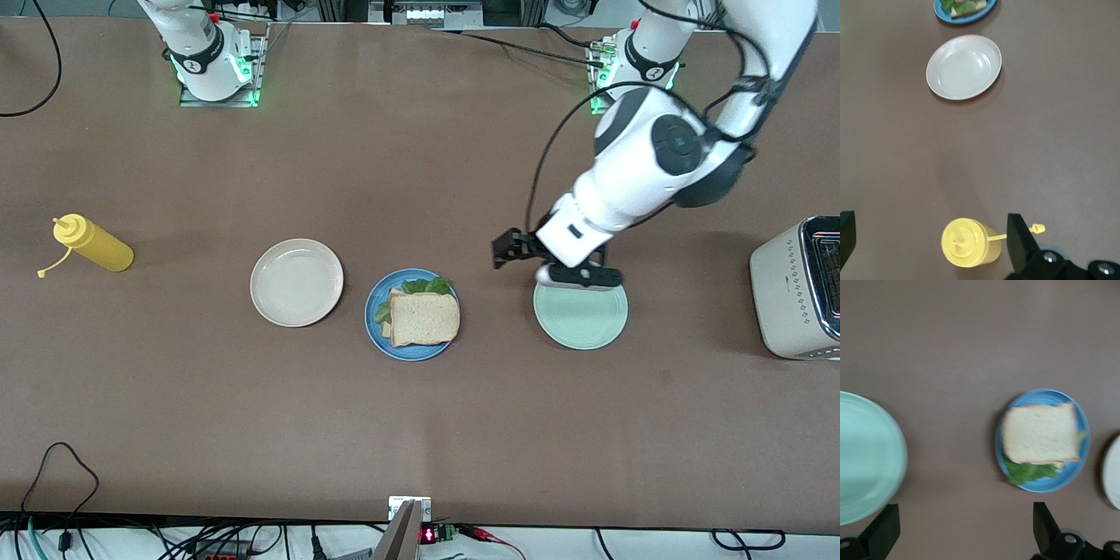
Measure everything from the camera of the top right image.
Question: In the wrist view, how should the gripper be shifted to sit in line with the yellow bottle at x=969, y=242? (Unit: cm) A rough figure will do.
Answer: 4 to the right, then 11 down

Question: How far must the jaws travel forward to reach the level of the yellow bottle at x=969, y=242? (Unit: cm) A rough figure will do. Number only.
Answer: 15

